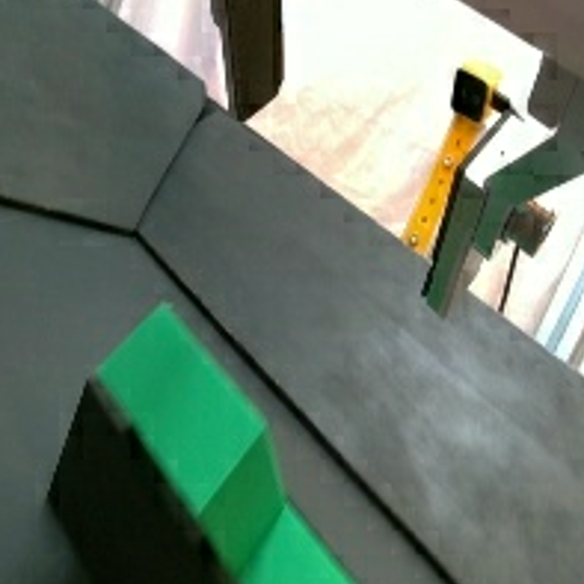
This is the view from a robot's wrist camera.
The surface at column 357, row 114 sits 63.3 cm from the camera.
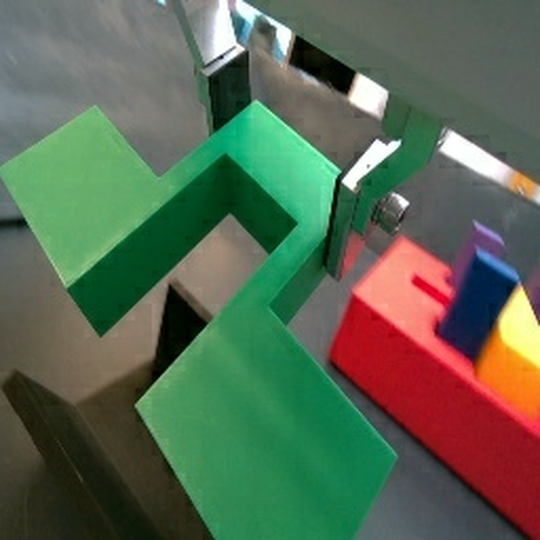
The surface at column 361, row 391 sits 26.9 cm from the camera.
